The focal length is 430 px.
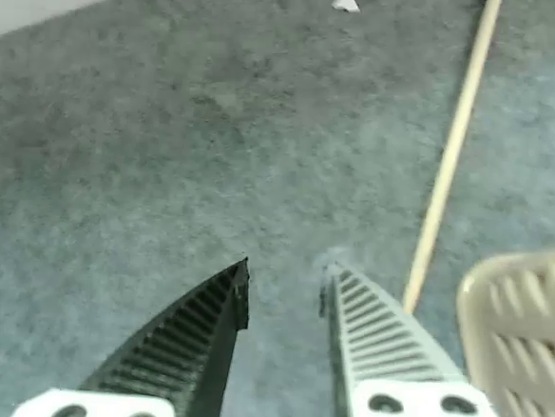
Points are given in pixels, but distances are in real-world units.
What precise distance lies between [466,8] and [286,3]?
0.08 meters

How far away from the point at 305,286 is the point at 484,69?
117 millimetres

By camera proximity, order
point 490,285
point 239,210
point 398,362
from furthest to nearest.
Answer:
point 239,210, point 490,285, point 398,362

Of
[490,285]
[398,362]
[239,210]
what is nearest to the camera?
[398,362]

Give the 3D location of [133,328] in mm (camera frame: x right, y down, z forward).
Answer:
(-59, 50, 177)

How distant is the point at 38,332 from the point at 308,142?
0.465 ft

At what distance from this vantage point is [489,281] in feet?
0.53

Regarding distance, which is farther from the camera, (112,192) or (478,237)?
(112,192)

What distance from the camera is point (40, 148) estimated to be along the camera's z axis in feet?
0.68

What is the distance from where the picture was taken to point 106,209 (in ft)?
0.63

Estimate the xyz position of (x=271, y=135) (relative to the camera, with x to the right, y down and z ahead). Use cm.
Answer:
(-0.3, -3.2, 19.0)

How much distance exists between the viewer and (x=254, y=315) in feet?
0.56

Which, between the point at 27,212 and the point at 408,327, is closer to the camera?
the point at 408,327

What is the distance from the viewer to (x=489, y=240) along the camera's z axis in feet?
0.54

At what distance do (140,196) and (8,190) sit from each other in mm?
68

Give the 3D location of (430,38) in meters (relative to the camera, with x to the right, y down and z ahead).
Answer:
(0.067, -0.074, 0.189)

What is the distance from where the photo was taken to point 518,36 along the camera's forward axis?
18.3cm

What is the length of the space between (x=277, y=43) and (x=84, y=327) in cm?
15.2

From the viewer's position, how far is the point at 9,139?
0.691 ft

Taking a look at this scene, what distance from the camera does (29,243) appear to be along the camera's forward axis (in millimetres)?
195

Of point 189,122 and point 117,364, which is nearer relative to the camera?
point 117,364

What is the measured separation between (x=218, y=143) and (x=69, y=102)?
0.08 meters

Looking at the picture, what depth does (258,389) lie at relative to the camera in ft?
0.54
